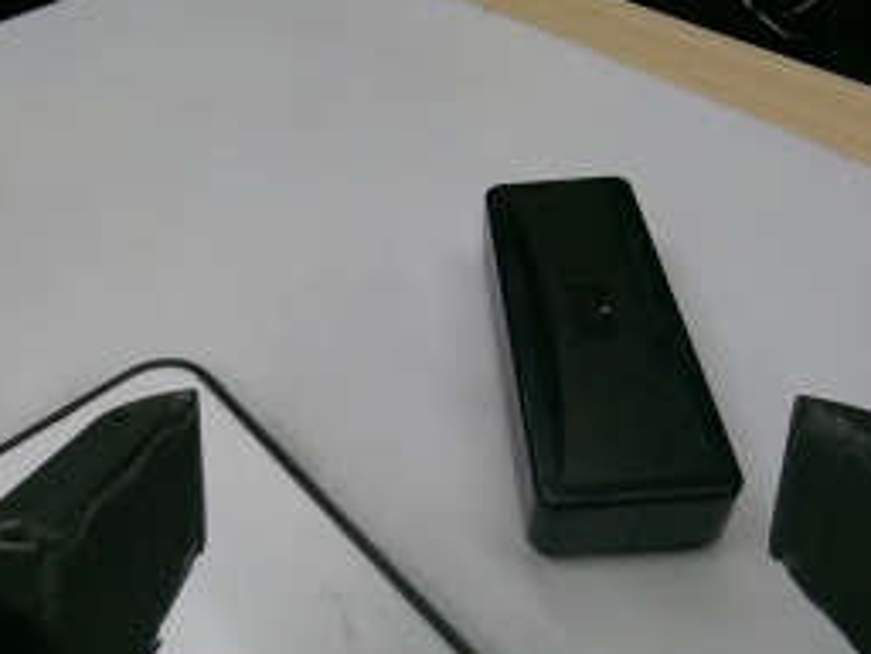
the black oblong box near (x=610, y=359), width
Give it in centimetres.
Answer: 4.9 cm
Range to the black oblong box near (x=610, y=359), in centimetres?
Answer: 19.8 cm
